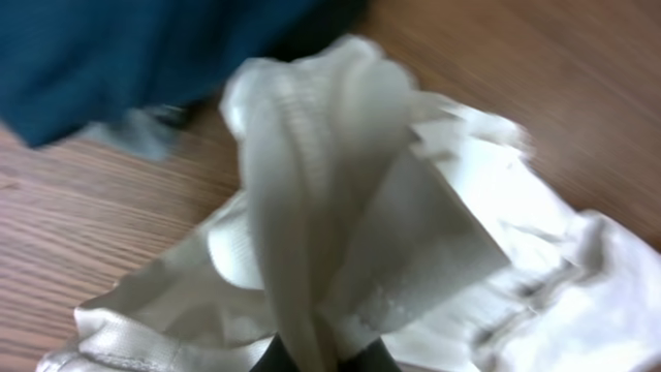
Say whether point (588,290) is located less than 570 mm from the camera that shot this.
Yep.

Distance from point (162,126) to point (449,18) (millimetres)? Tell me briefly.
Approximately 163 mm.

Tell me how far into the scene point (96,155) sits, measured from the camera. (Unit: millimetres) Answer in a sentence.
That's 170 mm.

